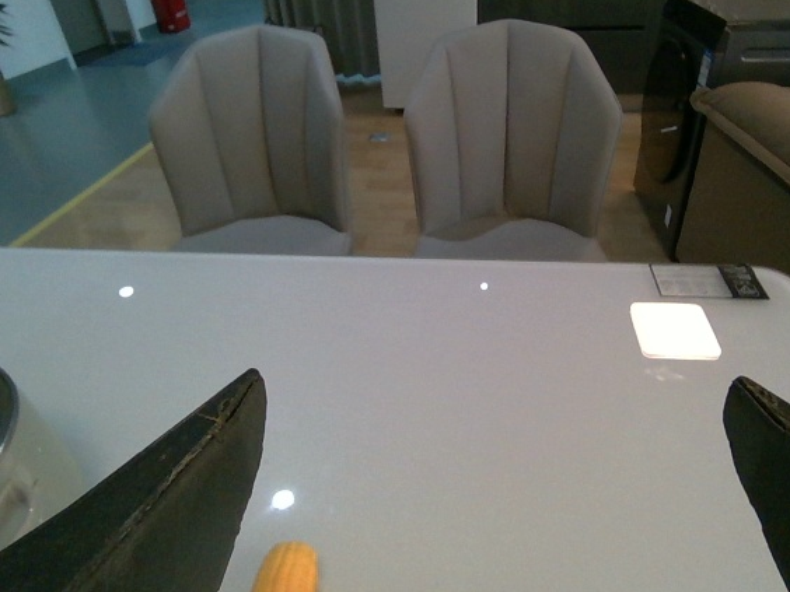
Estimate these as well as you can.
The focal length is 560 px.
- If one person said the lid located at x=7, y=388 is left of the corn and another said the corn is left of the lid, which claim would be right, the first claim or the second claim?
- the first claim
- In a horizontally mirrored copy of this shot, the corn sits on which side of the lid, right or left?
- left
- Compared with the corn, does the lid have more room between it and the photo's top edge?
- no
